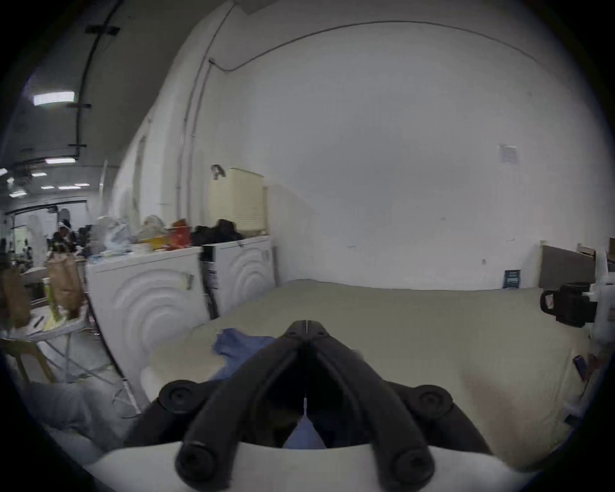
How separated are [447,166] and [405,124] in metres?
0.412

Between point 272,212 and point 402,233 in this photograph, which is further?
point 272,212

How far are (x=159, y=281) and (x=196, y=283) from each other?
0.208 m

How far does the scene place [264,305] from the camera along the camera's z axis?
2.999 ft

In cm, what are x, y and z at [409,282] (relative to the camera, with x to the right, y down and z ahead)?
(69.2, 24.6, 109.9)

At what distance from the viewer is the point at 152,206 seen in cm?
123.1

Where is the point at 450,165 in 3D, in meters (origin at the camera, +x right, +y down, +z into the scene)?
(0.954, -0.542, 0.889)

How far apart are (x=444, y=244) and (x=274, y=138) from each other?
1577 millimetres

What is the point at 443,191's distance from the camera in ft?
3.081

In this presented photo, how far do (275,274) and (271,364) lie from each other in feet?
5.040

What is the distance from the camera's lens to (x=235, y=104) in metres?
1.576

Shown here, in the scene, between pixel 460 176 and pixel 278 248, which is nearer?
pixel 460 176

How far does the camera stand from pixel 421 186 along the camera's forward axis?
1.002 m

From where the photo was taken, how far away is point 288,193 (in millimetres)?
1420

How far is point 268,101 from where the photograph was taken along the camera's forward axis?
1394 mm

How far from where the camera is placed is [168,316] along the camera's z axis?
617 mm

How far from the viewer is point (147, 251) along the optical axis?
69.1cm

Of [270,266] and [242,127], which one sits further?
[242,127]

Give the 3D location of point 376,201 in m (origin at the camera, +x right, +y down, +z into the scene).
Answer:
(0.461, -0.304, 1.145)

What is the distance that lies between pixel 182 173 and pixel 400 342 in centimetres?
214.2

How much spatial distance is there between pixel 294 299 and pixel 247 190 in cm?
83.4
